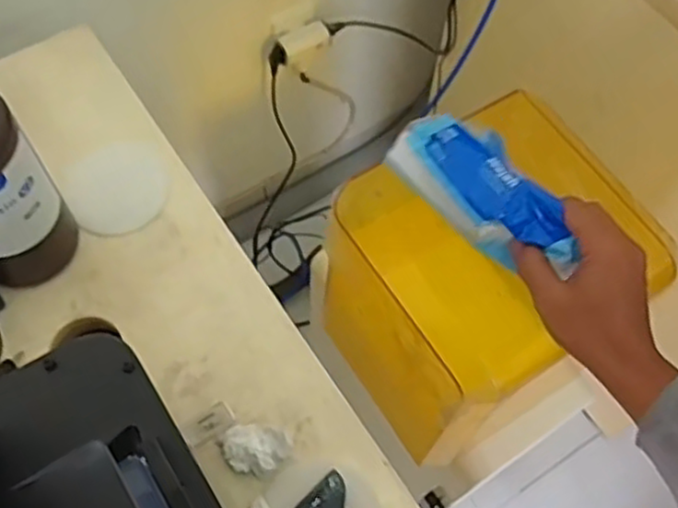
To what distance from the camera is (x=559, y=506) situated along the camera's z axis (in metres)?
1.291

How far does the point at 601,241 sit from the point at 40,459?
41.1cm

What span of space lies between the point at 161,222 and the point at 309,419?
222 millimetres

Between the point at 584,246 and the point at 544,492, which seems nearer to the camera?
the point at 584,246

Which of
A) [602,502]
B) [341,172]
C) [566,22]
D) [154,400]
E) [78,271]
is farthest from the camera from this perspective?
[341,172]

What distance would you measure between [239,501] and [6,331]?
0.782ft

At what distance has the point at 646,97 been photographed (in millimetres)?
906

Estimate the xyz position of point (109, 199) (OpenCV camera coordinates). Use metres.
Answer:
(-0.206, -0.049, 0.642)

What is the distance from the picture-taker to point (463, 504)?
1328mm

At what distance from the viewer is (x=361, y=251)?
0.694 meters

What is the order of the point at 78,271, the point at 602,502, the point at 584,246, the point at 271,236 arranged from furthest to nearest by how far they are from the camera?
1. the point at 271,236
2. the point at 602,502
3. the point at 78,271
4. the point at 584,246

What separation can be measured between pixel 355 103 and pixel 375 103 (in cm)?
4.2

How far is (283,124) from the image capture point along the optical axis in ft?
4.275

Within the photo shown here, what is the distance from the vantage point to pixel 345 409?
570mm

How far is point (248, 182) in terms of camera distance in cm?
135.9

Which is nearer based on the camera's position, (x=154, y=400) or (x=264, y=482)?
(x=154, y=400)

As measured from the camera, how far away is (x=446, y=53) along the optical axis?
1169 millimetres

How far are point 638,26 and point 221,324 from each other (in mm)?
614

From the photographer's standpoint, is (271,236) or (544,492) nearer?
(544,492)

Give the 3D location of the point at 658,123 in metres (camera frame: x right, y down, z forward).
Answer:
(0.406, -0.165, 0.915)

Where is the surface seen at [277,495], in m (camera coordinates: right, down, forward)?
(-0.046, 0.181, 0.530)

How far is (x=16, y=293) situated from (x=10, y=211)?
109 millimetres

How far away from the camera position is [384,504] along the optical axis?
0.538 meters
